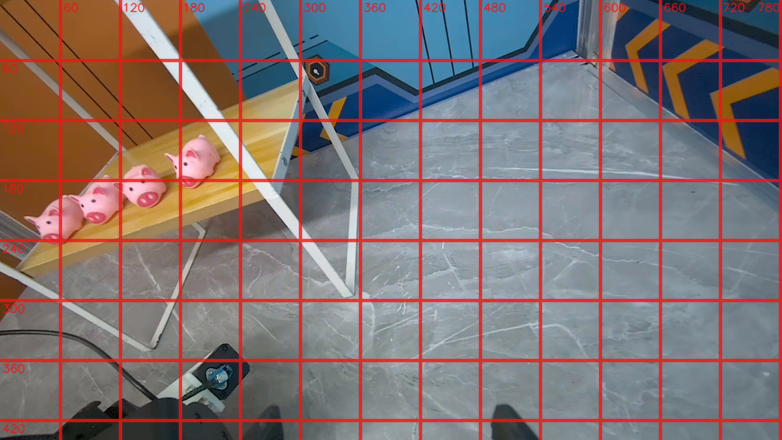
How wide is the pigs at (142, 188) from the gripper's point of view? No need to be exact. about 39 millimeters
